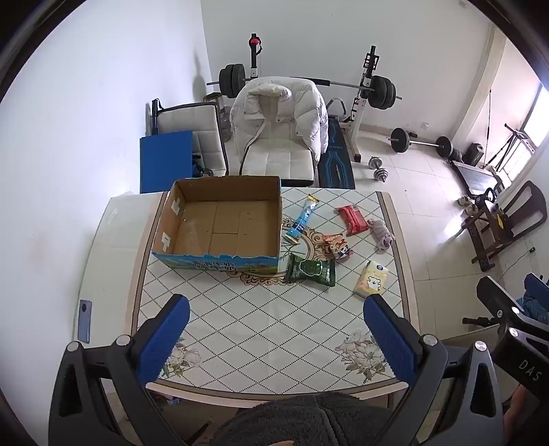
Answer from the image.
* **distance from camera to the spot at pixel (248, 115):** 1126 mm
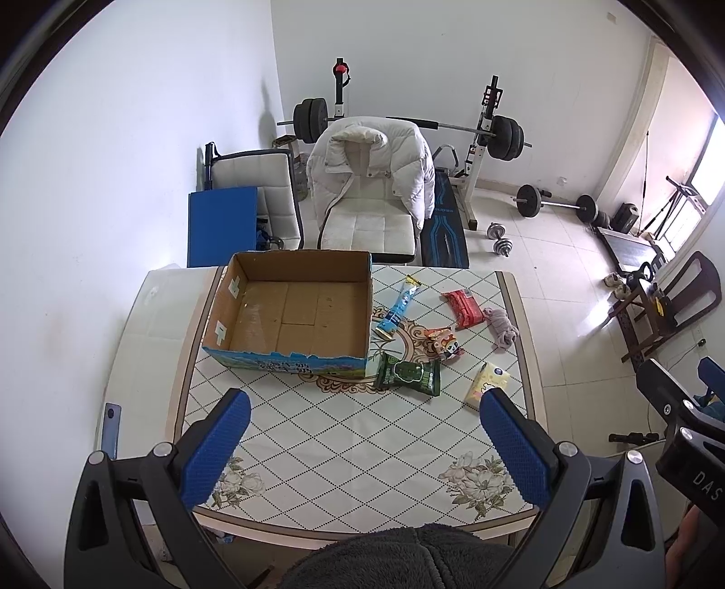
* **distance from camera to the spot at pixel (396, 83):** 1499 mm
